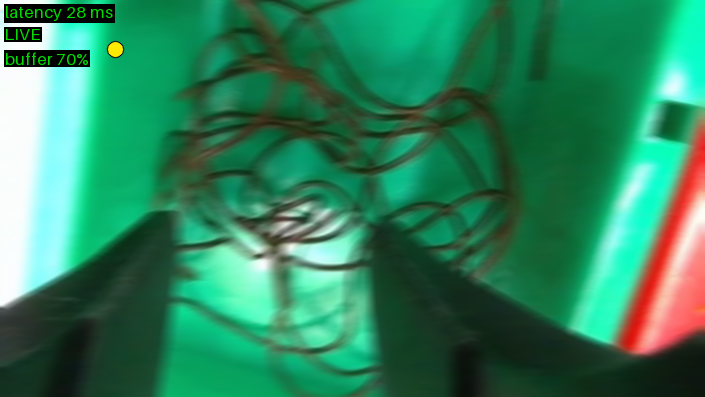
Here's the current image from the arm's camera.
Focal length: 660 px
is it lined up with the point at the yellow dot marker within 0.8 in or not nope
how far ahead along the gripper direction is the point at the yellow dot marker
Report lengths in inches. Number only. 0.8
